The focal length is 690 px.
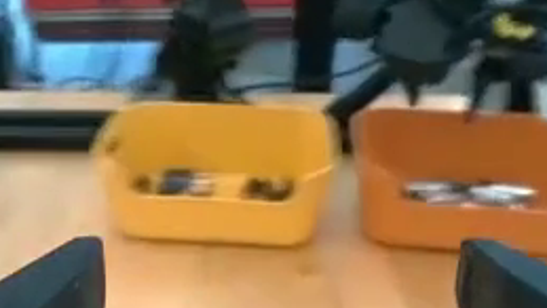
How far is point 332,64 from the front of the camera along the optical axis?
122.1 centimetres

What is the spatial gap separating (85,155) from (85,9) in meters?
2.097

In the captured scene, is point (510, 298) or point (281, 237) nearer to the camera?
point (510, 298)

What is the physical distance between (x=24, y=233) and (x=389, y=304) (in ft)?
1.066

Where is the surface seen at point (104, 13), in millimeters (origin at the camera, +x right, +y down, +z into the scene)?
(-673, -557, 2681)

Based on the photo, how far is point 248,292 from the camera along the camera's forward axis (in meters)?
0.541

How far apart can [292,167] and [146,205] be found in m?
0.172

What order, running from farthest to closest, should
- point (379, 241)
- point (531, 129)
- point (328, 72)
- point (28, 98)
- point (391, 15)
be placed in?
1. point (328, 72)
2. point (28, 98)
3. point (531, 129)
4. point (379, 241)
5. point (391, 15)

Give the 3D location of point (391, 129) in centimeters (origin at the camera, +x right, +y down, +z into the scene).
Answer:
(11.6, -2.4, 68.7)

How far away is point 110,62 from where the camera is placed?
8.760 feet

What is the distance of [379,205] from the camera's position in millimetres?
592

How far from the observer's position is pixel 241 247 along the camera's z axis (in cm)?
59.6

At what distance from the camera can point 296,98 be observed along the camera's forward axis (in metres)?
0.914

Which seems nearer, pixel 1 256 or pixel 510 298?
pixel 510 298

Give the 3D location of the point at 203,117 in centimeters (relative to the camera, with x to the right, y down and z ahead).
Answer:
(-6.9, -3.6, 66.5)

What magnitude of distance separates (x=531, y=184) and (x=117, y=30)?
89.13 inches

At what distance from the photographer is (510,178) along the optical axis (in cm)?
68.9

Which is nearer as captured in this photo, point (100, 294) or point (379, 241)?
point (100, 294)

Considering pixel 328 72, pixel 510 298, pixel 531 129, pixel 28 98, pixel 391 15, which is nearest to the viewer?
pixel 510 298

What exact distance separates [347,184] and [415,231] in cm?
12.9

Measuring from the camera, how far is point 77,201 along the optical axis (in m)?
0.659

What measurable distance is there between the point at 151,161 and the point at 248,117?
0.355 ft

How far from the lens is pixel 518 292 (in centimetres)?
9.3
